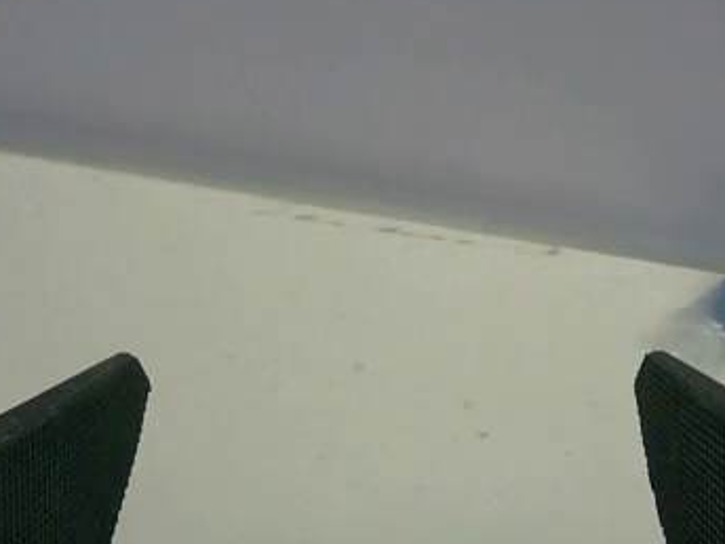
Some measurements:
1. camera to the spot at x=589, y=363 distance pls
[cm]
69.5 cm.
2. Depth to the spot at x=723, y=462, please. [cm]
10.7 cm.
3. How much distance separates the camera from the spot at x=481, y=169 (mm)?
742 mm.
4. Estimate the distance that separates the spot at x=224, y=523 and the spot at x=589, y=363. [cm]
33.4 cm.
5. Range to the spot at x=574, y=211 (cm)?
77.9 cm.
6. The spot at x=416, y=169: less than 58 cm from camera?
No.
